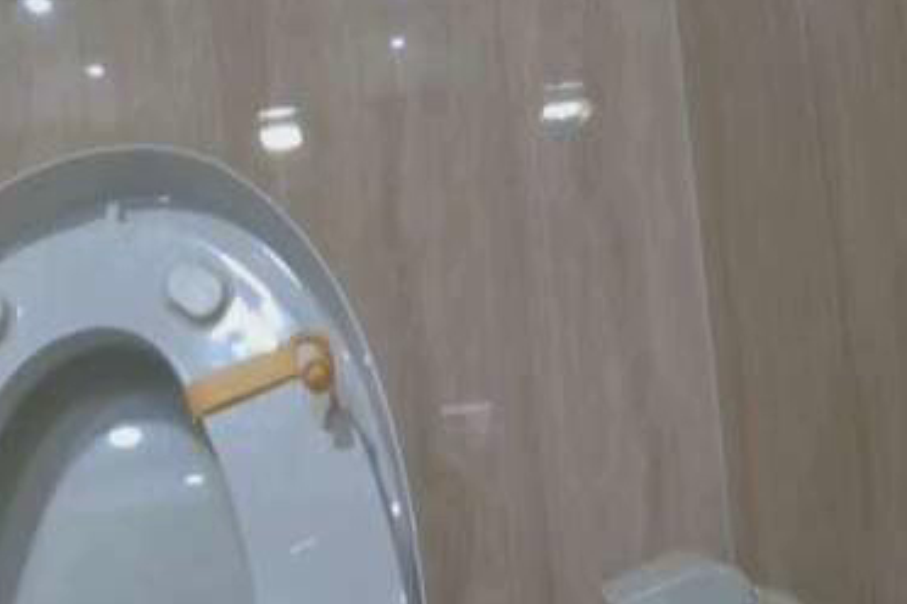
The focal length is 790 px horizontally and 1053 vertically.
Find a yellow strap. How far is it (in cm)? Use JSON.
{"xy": [305, 359], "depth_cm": 45.8}
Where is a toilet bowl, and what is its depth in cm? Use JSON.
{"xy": [81, 488], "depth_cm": 48.1}
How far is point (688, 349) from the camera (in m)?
0.77
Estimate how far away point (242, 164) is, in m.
0.76
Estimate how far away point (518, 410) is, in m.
0.75
